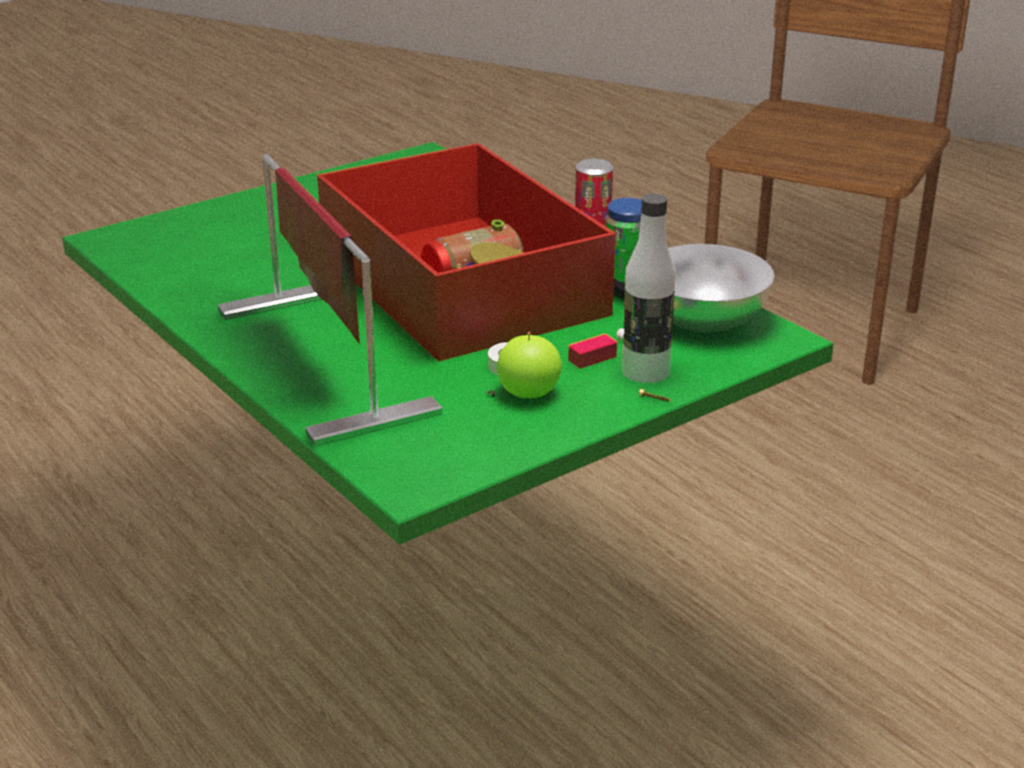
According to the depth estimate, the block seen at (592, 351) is 1.8 meters from the camera.
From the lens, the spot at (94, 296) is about 3.5 meters away.
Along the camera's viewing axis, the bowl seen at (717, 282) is 2.0 meters out.
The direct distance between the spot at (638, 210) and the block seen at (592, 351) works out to 0.3 meters.
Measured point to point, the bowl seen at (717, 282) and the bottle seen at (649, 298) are 0.3 meters apart.
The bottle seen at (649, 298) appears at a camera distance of 1.7 meters.
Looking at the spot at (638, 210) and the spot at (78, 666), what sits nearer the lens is the spot at (638, 210).
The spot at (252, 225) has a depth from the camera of 2.2 meters.
